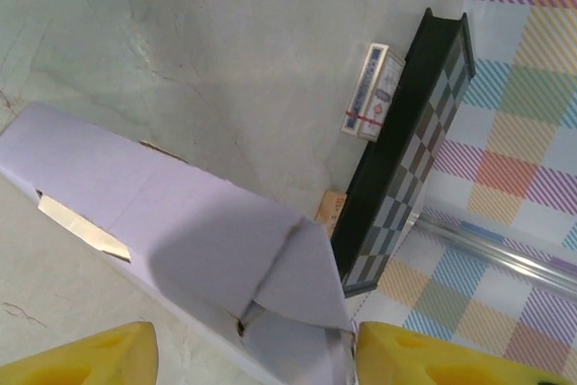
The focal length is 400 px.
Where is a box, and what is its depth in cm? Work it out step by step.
Position in the image: (382, 71)
Opposite edges: (358, 136), (389, 49)
Size in the image = √((389 − 358)² + (136 − 49)²) = 92 px
Actual size ≈ 8.5 cm
Distance from the camera = focal length × actual size ÷ size in the image = 400 × 8.5 ÷ 92 = 37.0 cm
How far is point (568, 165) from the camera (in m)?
0.642
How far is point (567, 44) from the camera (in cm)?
52.8
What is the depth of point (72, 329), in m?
0.227
